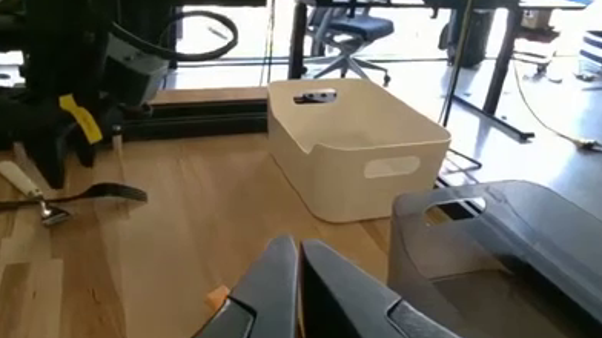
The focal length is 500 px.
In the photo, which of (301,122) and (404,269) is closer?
(404,269)

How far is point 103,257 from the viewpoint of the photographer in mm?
395

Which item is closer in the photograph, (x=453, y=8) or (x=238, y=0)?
(x=238, y=0)

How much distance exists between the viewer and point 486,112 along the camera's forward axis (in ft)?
11.123

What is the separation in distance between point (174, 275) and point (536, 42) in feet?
13.016

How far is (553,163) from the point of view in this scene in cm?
281.3

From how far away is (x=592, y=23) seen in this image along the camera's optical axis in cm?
461.3

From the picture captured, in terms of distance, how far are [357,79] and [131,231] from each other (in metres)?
0.339

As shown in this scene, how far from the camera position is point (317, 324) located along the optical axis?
85mm

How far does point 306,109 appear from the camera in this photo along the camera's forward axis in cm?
60.8

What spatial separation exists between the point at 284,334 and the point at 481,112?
11.754 feet

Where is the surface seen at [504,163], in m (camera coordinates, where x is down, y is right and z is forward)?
(-0.029, 1.091, 2.773)

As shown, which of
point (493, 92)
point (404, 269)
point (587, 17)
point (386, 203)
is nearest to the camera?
point (404, 269)

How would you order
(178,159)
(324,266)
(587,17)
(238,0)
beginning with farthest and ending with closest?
(587,17) > (238,0) > (178,159) > (324,266)

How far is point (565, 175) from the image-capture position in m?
2.686

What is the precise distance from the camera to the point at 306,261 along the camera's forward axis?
3.51 inches

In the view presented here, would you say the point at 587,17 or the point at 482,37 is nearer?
the point at 482,37

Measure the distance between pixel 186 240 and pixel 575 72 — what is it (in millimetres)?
4580

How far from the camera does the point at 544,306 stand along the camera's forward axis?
396 millimetres

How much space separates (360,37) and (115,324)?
3263 mm

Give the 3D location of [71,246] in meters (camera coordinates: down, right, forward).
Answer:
(0.065, -0.193, 0.402)

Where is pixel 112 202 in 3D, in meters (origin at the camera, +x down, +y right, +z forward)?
(0.032, -0.183, 0.469)

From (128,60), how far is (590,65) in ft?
15.918
